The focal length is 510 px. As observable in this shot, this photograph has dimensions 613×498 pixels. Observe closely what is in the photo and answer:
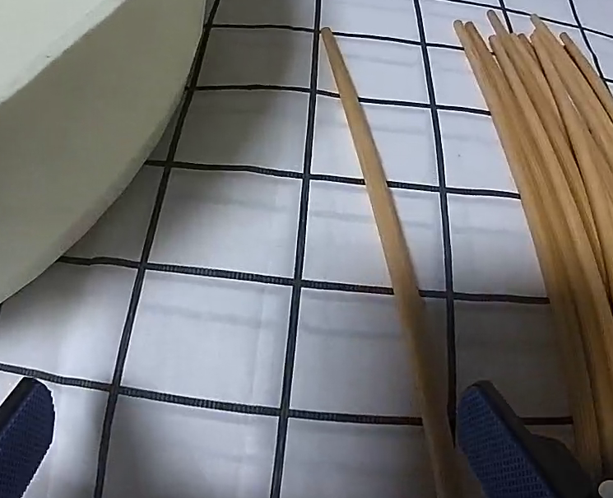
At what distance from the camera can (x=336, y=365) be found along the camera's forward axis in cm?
14.0

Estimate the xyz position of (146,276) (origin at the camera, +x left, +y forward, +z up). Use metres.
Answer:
(0.048, 0.148, -0.008)

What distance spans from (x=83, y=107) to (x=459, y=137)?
134 mm

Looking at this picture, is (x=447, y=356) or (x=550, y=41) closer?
(x=447, y=356)

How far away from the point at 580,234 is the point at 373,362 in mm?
88

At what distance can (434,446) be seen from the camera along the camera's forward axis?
0.129 m

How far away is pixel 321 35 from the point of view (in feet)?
0.666

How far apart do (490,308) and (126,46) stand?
126 mm

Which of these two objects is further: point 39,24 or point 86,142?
point 39,24

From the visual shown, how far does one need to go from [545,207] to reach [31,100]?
0.530ft

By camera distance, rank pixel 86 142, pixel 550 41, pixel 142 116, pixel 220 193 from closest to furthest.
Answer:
1. pixel 86 142
2. pixel 142 116
3. pixel 220 193
4. pixel 550 41

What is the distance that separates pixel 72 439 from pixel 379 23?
0.203m

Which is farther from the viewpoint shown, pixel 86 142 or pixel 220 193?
pixel 220 193

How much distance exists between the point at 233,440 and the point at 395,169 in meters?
0.103

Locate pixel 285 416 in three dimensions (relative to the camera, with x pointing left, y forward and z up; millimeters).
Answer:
(5, 132, -45)

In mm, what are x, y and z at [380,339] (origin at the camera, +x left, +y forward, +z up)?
(-22, 144, -26)

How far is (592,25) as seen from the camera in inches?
8.89

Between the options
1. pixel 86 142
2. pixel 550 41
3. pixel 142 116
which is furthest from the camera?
pixel 550 41

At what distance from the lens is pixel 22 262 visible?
4.73 inches

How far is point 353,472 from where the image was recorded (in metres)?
0.125

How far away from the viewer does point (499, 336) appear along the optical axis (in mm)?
146

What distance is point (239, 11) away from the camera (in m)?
0.210

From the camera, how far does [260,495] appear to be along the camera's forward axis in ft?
0.396
